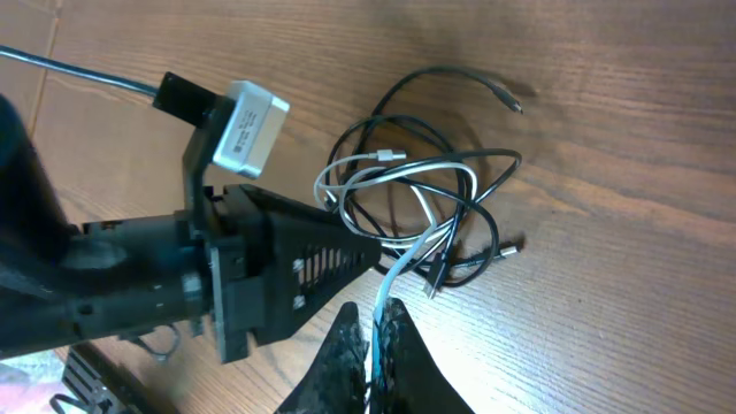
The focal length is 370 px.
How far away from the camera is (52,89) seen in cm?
72.0

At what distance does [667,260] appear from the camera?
252 mm

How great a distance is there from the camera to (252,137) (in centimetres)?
18.0

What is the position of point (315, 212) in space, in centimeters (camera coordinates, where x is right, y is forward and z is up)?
(-3.3, 25.3, -0.5)

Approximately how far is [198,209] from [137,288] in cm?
4.4

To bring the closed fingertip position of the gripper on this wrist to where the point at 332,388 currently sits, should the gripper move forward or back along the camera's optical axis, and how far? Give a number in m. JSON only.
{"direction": "back", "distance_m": 0.032}

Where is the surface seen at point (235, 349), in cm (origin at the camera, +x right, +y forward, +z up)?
(-6.2, 17.8, -6.9)

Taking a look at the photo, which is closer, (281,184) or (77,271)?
(77,271)

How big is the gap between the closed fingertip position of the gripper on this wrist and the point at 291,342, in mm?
332

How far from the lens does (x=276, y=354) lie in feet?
1.331

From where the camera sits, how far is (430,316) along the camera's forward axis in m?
0.327

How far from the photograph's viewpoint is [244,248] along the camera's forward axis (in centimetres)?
18.6

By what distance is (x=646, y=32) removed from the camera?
0.879ft

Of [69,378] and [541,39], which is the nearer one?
[541,39]

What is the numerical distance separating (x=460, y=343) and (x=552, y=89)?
22.0cm

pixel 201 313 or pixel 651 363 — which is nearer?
pixel 201 313

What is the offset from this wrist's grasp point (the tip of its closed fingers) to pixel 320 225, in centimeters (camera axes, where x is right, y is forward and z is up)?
(-2.4, 10.9, 2.4)

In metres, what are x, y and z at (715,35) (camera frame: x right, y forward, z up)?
(0.236, 0.250, 0.114)

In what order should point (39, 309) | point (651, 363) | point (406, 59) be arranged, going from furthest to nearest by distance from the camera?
point (406, 59), point (651, 363), point (39, 309)

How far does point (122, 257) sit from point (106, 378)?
0.485 m

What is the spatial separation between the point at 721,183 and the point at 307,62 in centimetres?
37.4

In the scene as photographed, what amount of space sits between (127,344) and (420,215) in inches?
19.05

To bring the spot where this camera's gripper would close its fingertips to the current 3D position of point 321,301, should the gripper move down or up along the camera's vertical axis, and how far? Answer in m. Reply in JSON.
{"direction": "down", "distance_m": 0.021}

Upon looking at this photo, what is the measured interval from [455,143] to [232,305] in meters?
0.233

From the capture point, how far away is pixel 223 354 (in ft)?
0.577

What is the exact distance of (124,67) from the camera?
60.0 centimetres

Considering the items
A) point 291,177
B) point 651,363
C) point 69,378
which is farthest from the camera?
point 69,378
